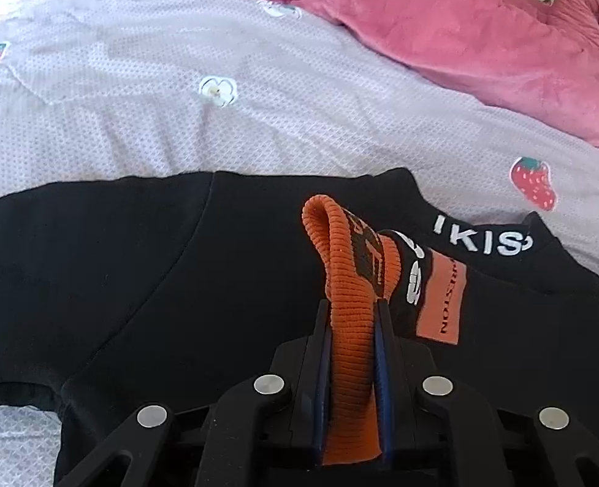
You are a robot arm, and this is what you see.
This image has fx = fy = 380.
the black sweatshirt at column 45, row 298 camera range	153mm
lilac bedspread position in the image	column 168, row 102
